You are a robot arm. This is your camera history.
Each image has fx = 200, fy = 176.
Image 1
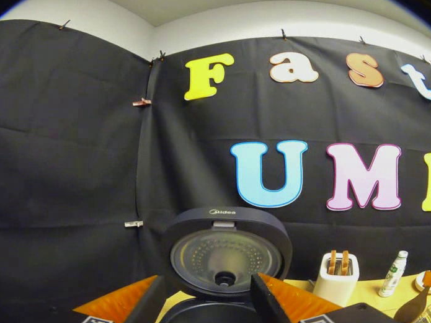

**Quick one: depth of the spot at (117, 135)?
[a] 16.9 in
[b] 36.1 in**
[b] 36.1 in

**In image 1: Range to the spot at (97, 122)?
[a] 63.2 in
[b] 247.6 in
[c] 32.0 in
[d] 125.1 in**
[c] 32.0 in

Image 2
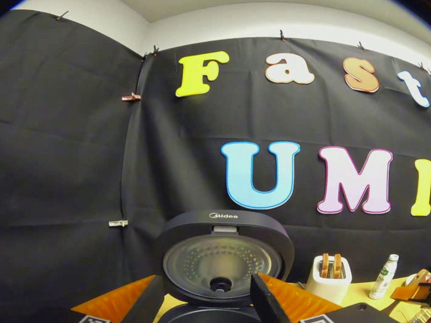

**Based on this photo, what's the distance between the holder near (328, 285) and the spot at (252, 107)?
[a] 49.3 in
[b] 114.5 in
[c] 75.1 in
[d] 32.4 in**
[d] 32.4 in

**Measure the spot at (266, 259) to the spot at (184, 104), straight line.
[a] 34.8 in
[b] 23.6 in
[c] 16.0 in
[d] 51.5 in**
[a] 34.8 in

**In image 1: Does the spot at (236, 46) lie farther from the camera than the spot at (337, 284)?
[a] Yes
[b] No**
[a] Yes

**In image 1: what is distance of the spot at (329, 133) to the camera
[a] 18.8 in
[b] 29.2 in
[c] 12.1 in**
[b] 29.2 in

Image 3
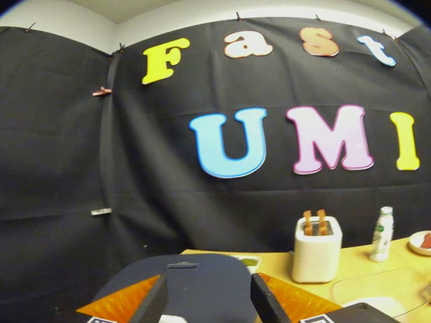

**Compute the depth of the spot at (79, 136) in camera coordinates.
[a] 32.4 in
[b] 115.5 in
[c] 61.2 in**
[a] 32.4 in

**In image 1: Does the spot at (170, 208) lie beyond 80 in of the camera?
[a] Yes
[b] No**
[b] No

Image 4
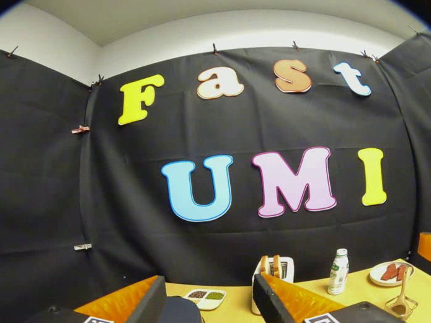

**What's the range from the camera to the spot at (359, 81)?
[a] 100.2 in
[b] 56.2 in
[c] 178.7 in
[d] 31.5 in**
[d] 31.5 in

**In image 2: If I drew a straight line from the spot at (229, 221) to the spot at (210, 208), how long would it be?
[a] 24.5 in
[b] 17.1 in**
[a] 24.5 in

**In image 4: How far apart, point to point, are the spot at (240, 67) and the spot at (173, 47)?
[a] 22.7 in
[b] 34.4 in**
[a] 22.7 in

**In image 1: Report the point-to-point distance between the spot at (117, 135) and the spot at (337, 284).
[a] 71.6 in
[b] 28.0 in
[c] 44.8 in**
[c] 44.8 in

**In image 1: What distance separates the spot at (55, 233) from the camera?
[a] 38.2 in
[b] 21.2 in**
[b] 21.2 in

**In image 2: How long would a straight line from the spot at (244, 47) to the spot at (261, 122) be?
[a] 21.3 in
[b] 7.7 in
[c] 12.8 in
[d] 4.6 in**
[a] 21.3 in

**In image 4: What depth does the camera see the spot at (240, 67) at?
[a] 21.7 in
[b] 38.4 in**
[b] 38.4 in

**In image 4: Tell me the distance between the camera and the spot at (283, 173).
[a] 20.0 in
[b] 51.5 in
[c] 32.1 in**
[c] 32.1 in

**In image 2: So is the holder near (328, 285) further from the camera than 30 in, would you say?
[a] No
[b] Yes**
[a] No

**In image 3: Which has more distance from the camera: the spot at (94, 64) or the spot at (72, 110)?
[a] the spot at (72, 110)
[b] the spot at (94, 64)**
[b] the spot at (94, 64)

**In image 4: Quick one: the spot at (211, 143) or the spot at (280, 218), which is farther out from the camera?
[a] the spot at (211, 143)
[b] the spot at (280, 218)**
[a] the spot at (211, 143)

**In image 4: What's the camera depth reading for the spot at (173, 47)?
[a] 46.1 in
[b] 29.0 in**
[a] 46.1 in

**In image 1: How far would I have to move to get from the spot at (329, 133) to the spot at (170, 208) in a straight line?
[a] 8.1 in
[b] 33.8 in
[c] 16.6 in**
[b] 33.8 in

